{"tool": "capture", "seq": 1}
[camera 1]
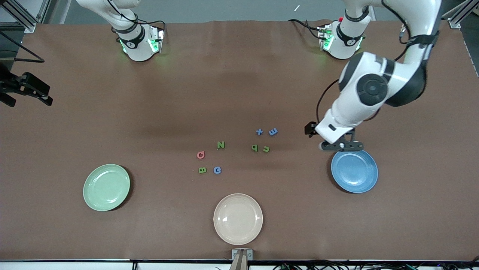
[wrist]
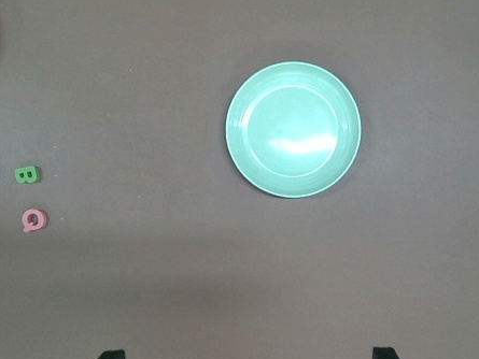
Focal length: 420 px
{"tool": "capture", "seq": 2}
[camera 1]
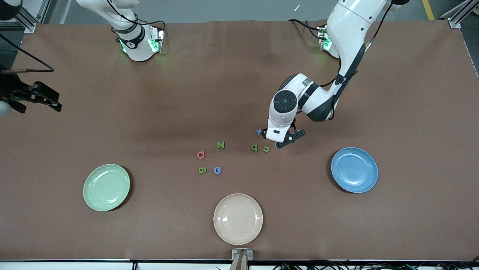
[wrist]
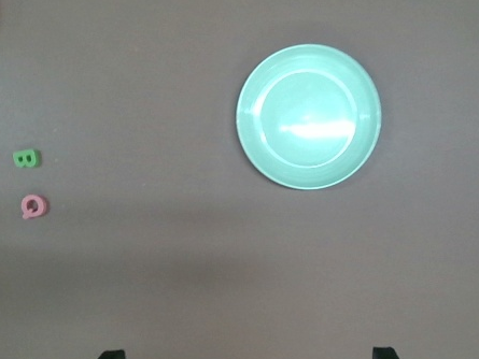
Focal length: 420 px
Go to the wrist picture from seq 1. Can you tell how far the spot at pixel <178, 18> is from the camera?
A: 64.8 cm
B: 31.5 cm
A
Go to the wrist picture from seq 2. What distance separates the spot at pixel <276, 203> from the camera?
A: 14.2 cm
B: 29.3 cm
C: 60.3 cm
C
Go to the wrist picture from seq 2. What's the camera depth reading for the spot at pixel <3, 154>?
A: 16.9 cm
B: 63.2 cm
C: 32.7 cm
B
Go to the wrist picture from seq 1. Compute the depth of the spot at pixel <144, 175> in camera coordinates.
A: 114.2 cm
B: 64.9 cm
B
